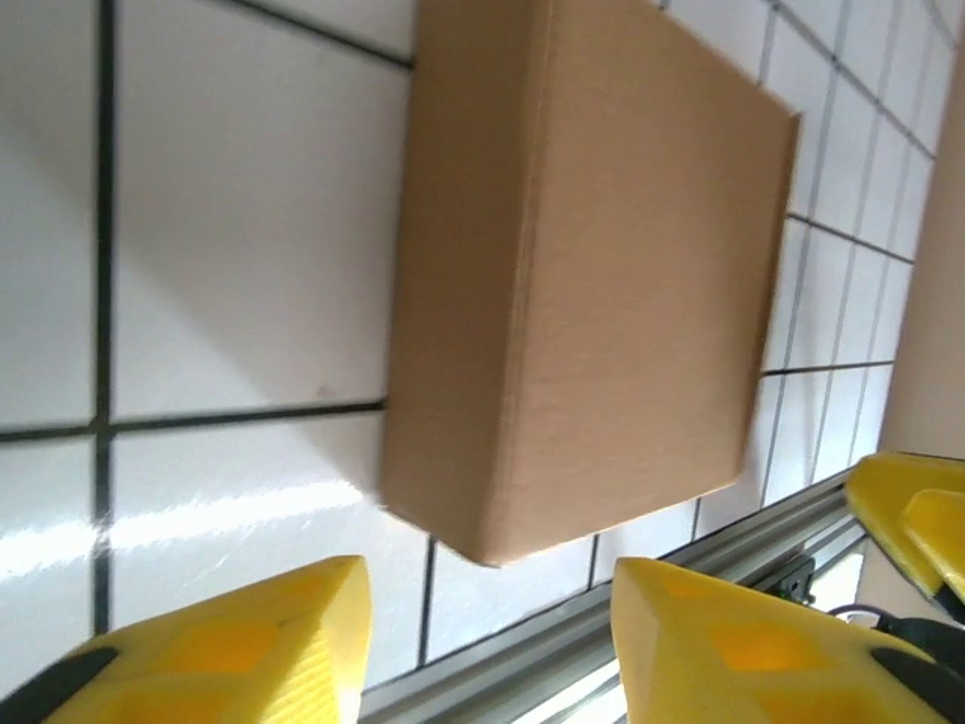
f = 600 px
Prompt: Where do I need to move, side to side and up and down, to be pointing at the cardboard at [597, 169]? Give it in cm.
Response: Right 2.9cm, up 4.9cm.

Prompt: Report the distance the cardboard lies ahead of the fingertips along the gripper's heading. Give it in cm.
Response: 9.5cm.

